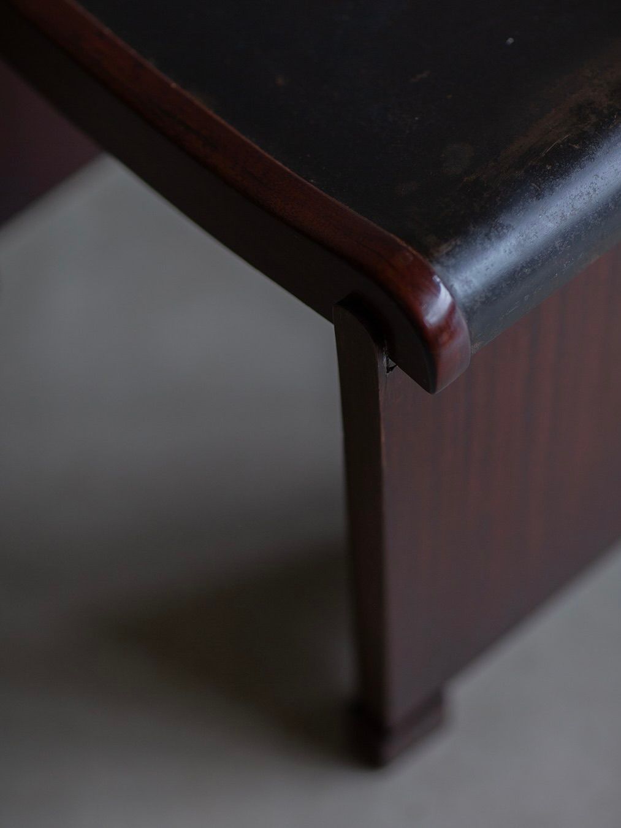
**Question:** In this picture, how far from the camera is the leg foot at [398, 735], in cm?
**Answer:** about 77.5 cm

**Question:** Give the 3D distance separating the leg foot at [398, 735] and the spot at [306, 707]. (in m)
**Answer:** about 0.051 m

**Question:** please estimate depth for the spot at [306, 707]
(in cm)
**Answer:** about 80.1 cm

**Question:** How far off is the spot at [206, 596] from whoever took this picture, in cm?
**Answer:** about 83.9 cm

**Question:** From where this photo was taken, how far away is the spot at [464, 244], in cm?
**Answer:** about 56.6 cm

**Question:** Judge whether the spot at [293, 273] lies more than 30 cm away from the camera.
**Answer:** yes

